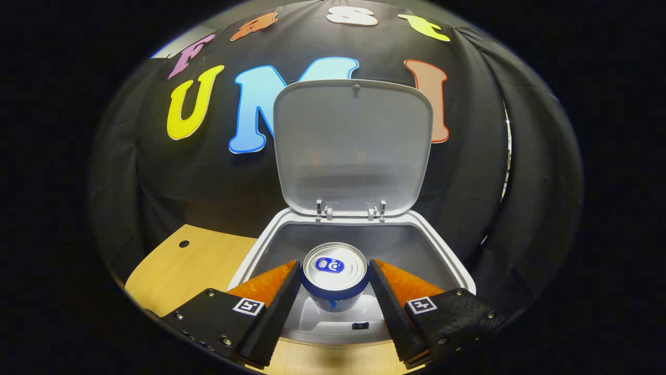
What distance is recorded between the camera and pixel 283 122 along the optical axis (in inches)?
6.74

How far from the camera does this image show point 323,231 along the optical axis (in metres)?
0.243

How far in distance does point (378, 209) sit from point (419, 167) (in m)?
0.090

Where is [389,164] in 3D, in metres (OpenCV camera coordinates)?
(0.069, -0.039, 0.198)

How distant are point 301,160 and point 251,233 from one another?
0.492m

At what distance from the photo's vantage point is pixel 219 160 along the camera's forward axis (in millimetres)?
420

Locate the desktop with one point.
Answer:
[182,265]

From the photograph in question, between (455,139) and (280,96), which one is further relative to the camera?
(455,139)

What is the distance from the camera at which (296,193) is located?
22.1 centimetres

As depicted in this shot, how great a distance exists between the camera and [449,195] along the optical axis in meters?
0.491

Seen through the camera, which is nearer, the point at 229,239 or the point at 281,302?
the point at 281,302

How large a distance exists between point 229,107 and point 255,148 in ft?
0.594

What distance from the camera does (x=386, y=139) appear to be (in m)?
0.181

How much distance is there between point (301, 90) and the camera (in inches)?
5.98

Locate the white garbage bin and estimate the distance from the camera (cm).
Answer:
(442, 261), 14.1 cm

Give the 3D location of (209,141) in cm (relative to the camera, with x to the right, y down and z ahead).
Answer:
(-39.3, -18.0, 39.4)

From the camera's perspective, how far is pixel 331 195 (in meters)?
0.223

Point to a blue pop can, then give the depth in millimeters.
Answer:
(333, 274), 113 millimeters

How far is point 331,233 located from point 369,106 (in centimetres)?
20.2

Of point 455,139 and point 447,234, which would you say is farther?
point 447,234
